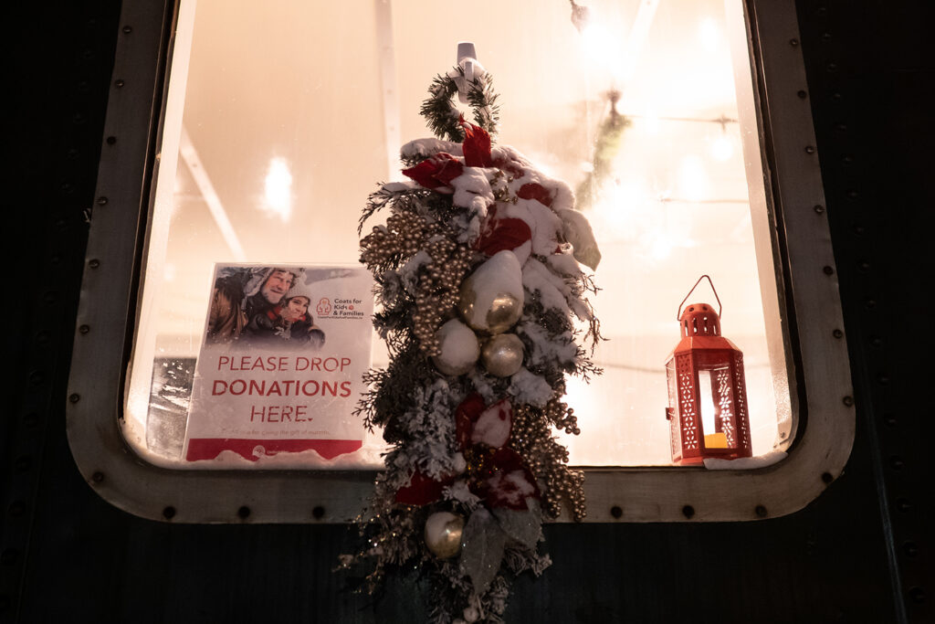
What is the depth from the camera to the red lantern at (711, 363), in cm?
116.2
